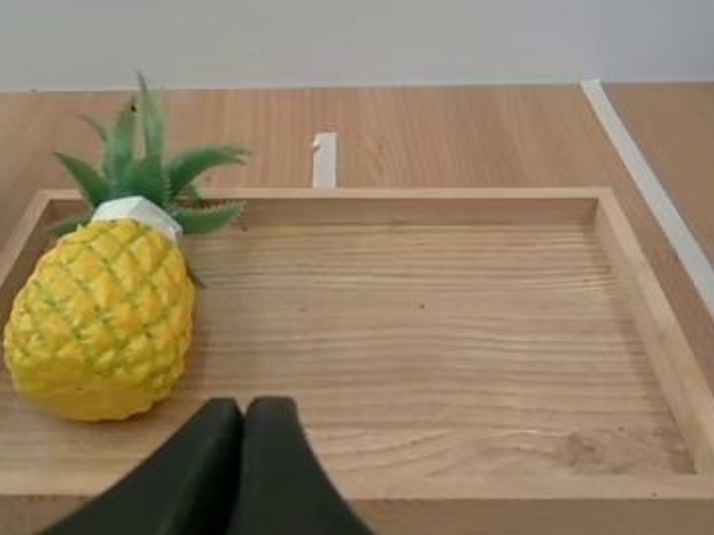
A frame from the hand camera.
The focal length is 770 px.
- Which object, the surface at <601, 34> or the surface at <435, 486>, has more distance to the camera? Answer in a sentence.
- The surface at <601, 34> is more distant.
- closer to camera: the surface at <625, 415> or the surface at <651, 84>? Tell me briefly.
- The surface at <625, 415>, it seems.
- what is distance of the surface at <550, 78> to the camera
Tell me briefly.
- Around 47.7 cm.
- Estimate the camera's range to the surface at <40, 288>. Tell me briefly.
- Somewhere near 23.3 cm.
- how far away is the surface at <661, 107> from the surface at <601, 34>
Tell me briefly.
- About 5.7 cm, straight-line.
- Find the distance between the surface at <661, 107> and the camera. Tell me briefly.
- Estimated at 45.3 cm.
